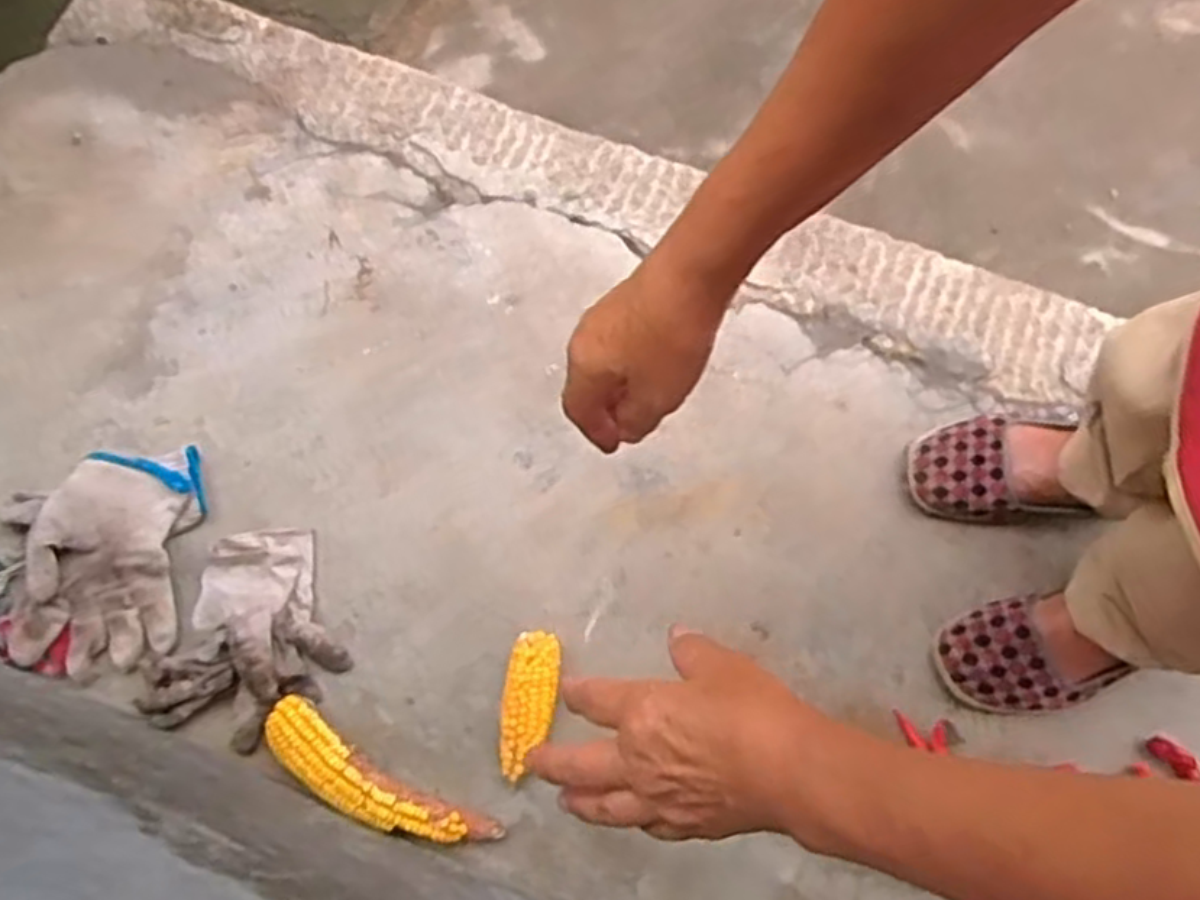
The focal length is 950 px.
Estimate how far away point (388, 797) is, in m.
0.690
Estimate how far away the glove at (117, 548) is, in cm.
76.6
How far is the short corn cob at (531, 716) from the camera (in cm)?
73.3
